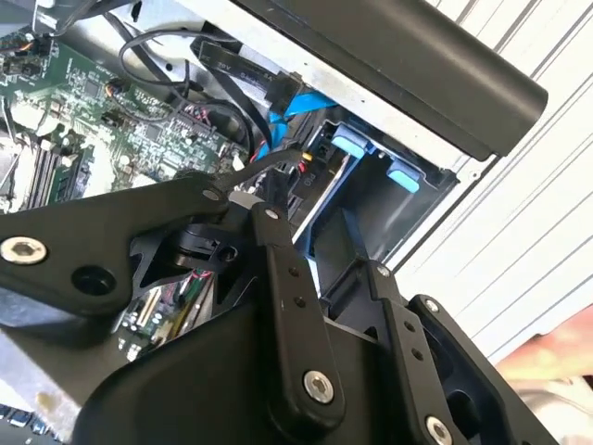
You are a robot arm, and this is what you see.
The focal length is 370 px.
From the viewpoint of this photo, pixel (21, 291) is 0.061 m away.
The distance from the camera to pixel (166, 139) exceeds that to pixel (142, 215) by 0.236 m.
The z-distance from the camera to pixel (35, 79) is 0.311 m.
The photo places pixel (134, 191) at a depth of 0.096 m.
